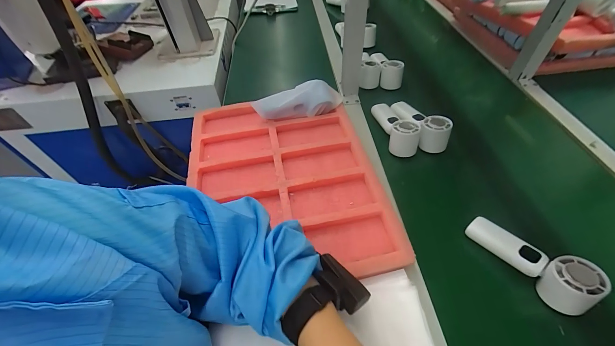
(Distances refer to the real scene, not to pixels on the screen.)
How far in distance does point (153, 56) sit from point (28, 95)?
31.0 centimetres

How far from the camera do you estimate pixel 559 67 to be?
0.673 metres

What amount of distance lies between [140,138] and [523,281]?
908mm

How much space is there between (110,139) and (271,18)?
70.2 cm

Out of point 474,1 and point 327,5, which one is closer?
point 474,1

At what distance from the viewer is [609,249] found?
65.1 centimetres

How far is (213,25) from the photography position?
86.4cm

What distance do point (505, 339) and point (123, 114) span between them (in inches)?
36.18

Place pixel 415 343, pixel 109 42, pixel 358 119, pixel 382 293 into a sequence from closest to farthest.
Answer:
pixel 415 343
pixel 382 293
pixel 358 119
pixel 109 42

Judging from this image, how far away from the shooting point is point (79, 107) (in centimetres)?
69.1

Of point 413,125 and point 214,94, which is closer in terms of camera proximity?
point 413,125

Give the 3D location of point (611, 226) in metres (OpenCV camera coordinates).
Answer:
(0.732, 0.128, 0.646)

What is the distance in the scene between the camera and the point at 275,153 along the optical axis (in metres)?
0.508

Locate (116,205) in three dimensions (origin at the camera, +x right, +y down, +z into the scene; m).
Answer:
(-0.150, 0.026, 0.211)

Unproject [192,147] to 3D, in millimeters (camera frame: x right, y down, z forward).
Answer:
(-227, -51, 532)

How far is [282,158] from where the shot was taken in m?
0.515

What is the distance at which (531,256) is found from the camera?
0.369 meters

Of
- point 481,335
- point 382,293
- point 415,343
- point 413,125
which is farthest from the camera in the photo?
point 413,125

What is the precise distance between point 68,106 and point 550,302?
3.441 feet

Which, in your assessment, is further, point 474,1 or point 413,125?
point 474,1

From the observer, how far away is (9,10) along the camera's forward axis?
693 mm

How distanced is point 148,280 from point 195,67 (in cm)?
70.8

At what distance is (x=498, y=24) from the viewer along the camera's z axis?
2.452ft
